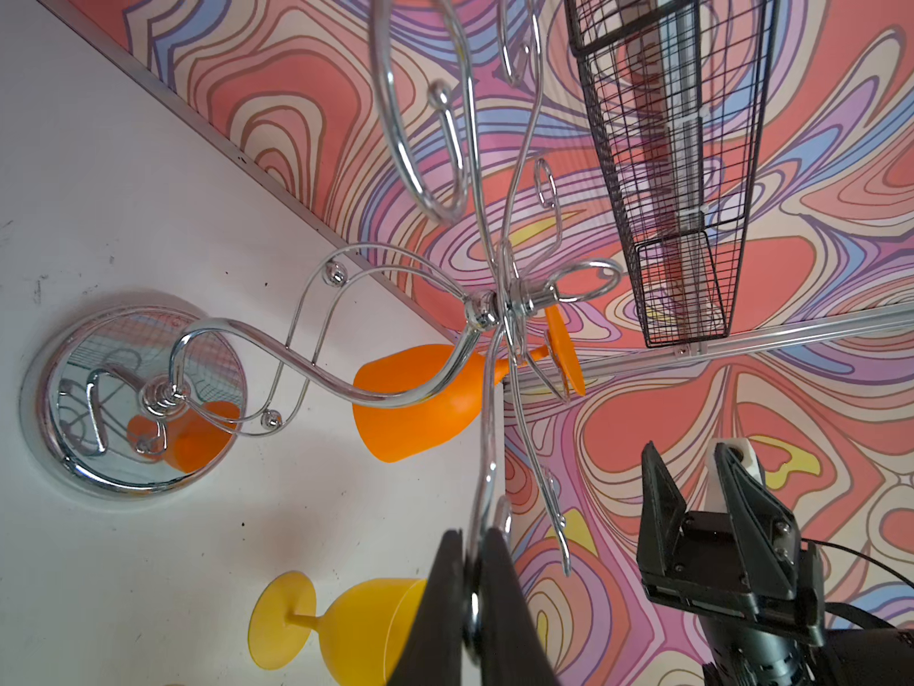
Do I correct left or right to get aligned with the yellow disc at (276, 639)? left
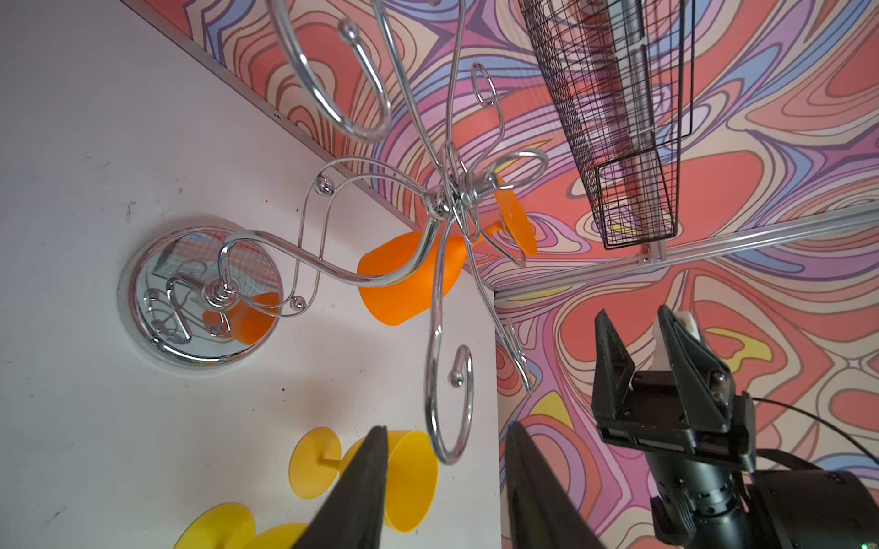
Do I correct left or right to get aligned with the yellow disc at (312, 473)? left
